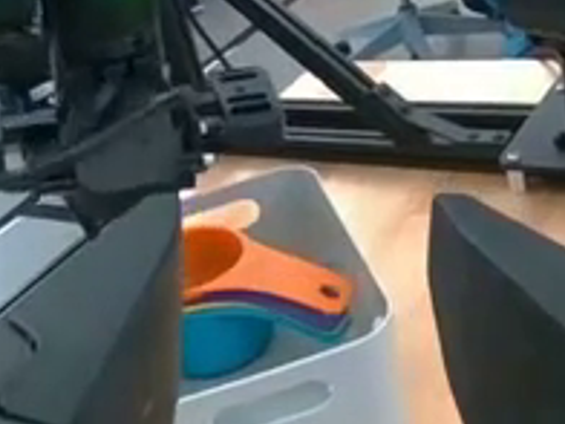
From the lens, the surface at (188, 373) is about 56.0 cm away.
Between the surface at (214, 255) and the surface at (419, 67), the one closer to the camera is the surface at (214, 255).
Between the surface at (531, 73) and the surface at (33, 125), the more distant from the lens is the surface at (531, 73).
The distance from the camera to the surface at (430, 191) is 71.0 cm.
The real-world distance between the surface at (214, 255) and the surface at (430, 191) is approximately 20.3 cm.
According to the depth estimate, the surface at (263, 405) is 45.5 cm from the camera.
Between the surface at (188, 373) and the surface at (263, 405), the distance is 11.5 cm.
